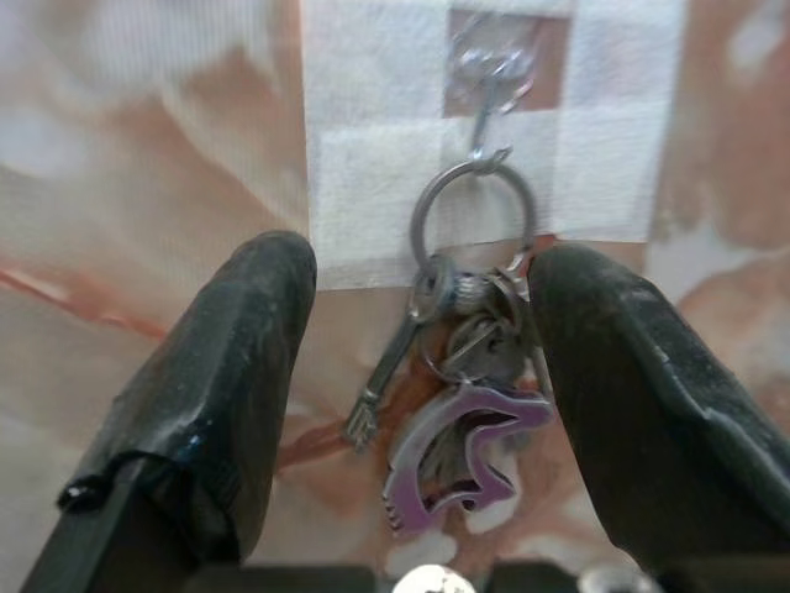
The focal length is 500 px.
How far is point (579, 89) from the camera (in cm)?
12.5
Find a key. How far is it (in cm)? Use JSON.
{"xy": [432, 293], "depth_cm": 12.9}
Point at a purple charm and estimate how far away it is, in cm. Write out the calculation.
Location: (516, 410)
Opposite edges: (388, 477), (550, 418)
Apparent size = sqrt((550 - 388)^2 + (477 - 418)^2) = 172 px
Real size ≈ 5.0 cm
Distance from the camera = focal length * real size / apparent size = 500 * 5.0 / 172 = 14.5 cm
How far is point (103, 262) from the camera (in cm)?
11.5
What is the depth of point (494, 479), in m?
0.153
